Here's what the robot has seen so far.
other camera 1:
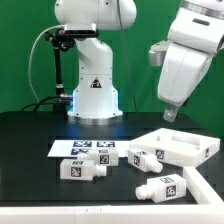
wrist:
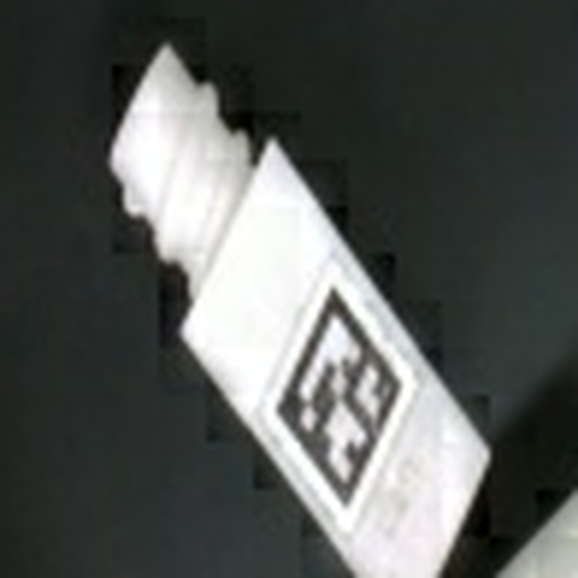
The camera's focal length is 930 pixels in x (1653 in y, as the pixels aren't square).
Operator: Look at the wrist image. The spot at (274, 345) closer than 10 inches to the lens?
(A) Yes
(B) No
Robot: (A)
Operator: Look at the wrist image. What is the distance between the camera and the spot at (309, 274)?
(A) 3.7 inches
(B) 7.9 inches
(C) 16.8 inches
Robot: (B)
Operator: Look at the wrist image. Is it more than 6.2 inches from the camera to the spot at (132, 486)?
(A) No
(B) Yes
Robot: (B)
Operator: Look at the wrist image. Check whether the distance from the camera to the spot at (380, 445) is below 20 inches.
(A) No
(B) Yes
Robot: (B)
